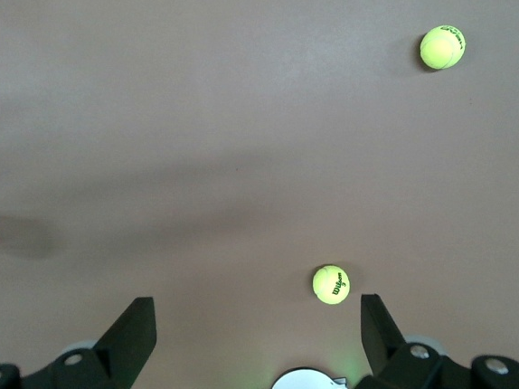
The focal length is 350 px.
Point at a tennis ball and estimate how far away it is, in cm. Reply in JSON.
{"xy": [443, 45], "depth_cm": 54.4}
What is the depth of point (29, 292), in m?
0.692
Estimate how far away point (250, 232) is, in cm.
66.7
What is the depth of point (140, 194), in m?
0.651
